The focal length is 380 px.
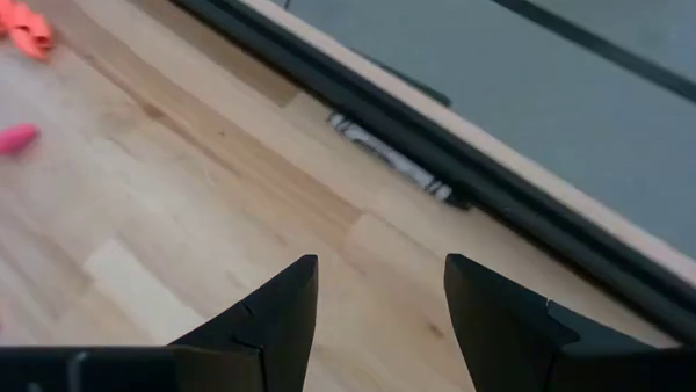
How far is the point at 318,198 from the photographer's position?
8.06 inches

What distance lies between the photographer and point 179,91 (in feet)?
0.766

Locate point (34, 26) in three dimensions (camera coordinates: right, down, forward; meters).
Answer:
(-0.205, -0.111, 0.247)

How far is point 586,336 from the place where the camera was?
6.0 centimetres

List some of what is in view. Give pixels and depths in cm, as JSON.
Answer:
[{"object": "orange crayons", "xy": [16, 27], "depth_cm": 24.8}, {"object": "black frame rail", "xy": [469, 178], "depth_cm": 18.4}]

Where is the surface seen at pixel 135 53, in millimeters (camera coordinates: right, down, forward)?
(-138, -92, 245)

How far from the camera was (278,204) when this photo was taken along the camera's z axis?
205 mm

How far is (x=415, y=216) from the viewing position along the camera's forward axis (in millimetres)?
198

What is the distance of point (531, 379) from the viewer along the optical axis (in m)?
0.065

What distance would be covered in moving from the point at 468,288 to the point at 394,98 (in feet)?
0.443

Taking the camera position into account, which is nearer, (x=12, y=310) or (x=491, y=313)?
(x=491, y=313)

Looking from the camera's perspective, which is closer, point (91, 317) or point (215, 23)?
point (91, 317)

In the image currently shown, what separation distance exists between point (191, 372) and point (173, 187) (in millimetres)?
196

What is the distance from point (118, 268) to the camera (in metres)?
0.199

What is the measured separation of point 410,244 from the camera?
0.635ft

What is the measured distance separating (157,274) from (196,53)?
0.459 feet

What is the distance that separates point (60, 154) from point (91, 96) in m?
0.041

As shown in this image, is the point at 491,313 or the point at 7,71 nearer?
the point at 491,313
